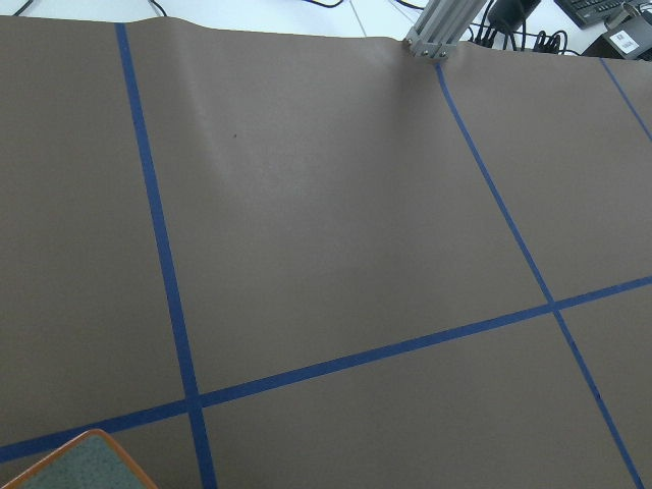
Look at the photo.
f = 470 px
Looking at this photo, what's the depth of the spot at <146, 122>?
A) 77 cm B) 45 cm C) 27 cm D) 16 cm
-> B) 45 cm
Estimate the camera's range to the spot at <198, 289>.
A) 18 cm B) 8 cm C) 40 cm D) 4 cm
-> C) 40 cm
What is the depth value of the spot at <23, 122>?
A) 28 cm B) 41 cm
-> B) 41 cm
With the spot at <34, 200> as zero, what's the depth of the spot at <204, 147>?
A) 12 cm B) 8 cm C) 31 cm D) 20 cm
-> B) 8 cm
Quick one: depth of the spot at <130, 142>?
A) 26 cm B) 44 cm C) 15 cm
-> B) 44 cm
Estimate depth: the spot at <142, 279>.
A) 55 cm B) 39 cm
-> B) 39 cm
